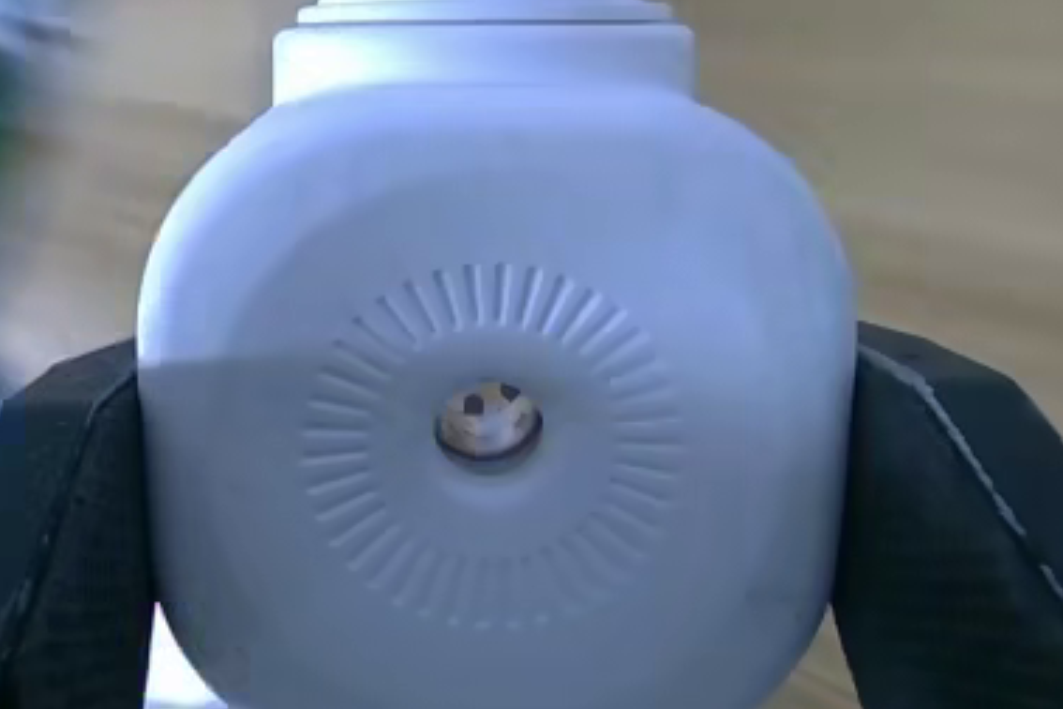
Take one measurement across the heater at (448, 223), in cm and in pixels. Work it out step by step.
True span ≈ 5.1 cm
Opposite edges: (164, 223), (828, 223)
Apparent span = 828 - 164 = 664 px
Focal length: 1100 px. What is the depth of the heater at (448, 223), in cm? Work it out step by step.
Depth = focal length × true span / apparent span = 1100 × 5.1 / 664 = 8.4 cm
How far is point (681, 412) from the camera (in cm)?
8.3
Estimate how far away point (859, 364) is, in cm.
8.8
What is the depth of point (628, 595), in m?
0.09
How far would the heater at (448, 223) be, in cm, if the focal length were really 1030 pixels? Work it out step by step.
Depth = focal length × true span / apparent span = 1030 × 5.1 / 664 = 7.9 cm
